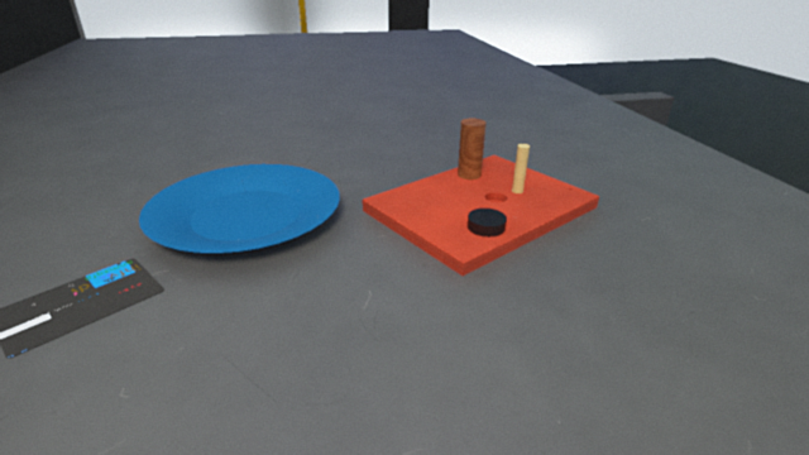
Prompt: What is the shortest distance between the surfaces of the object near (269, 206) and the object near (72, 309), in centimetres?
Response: roughly 1.9 cm

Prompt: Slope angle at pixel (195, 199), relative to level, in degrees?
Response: roughly 25°

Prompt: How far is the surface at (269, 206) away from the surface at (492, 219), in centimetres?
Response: roughly 18.7 cm

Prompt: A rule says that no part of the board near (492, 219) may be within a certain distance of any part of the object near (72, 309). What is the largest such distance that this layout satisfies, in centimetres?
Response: roughly 16.4 cm

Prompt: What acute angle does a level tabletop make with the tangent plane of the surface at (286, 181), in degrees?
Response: roughly 21°

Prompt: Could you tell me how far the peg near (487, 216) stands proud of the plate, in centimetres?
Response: roughly 0.9 cm

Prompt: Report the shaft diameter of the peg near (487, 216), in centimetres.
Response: roughly 2.9 cm

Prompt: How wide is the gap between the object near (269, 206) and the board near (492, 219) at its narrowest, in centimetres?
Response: roughly 1.9 cm

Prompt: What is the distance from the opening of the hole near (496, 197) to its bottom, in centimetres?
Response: roughly 0.7 cm

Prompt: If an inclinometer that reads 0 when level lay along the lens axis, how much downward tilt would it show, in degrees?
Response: roughly 30°

